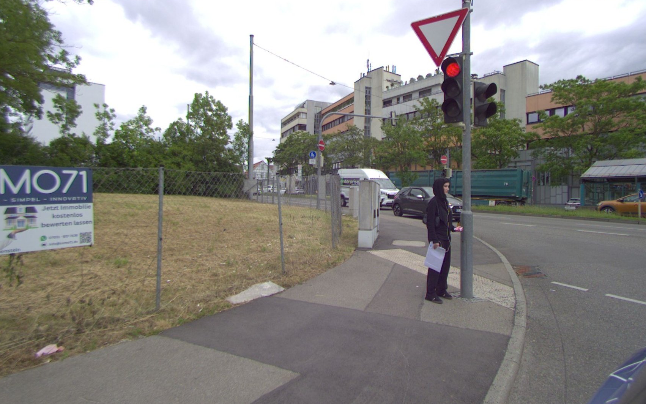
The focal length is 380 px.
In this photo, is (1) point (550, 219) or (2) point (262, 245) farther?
(1) point (550, 219)

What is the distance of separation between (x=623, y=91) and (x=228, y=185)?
141 feet

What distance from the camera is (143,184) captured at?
875 inches

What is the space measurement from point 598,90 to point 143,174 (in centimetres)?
4605

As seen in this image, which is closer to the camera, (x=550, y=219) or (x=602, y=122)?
(x=550, y=219)

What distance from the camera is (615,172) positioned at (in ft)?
95.8

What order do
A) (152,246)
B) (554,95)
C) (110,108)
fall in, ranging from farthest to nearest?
(554,95) → (110,108) → (152,246)

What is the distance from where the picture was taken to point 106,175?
20678 millimetres

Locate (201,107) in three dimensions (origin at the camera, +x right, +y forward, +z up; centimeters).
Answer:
(-841, 2568, 628)

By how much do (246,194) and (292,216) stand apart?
15229 millimetres

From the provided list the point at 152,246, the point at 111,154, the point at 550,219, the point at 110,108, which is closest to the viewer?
the point at 152,246

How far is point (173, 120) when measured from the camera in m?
24.1

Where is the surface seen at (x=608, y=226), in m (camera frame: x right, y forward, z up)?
(10.34, 13.82, -0.86)

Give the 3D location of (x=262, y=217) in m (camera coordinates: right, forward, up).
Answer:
(-1.82, 11.29, -0.44)

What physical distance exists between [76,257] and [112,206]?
4.74 m

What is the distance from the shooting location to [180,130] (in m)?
24.9

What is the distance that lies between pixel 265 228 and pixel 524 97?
55145mm

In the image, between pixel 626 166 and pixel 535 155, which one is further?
pixel 535 155

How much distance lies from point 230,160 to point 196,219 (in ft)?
53.9

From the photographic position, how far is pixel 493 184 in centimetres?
3366

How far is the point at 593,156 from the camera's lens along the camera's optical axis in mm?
37305

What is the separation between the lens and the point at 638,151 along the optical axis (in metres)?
33.3

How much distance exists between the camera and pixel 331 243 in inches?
314
